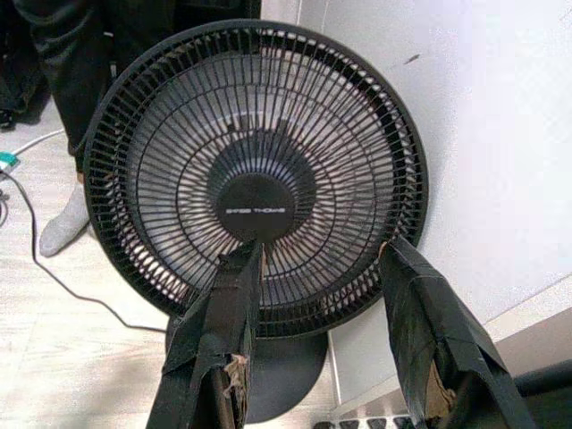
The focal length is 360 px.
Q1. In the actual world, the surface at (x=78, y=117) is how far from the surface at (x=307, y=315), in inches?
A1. They're about 24.6 inches apart.

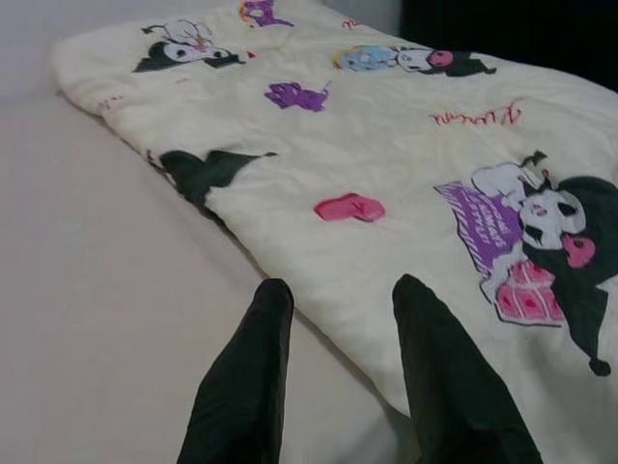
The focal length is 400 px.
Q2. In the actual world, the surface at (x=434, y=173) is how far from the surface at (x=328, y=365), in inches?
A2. They're about 10.2 inches apart.

